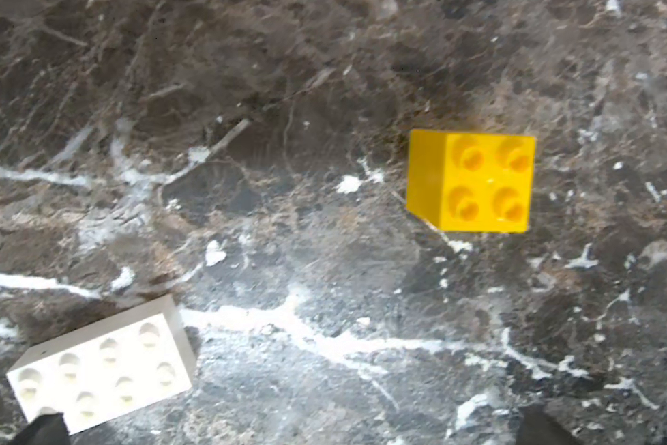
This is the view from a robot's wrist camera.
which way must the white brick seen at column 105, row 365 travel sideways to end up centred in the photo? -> Right
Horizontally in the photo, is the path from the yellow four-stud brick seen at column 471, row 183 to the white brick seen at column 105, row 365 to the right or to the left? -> Left
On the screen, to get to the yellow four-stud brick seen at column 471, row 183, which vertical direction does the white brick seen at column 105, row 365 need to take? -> Up
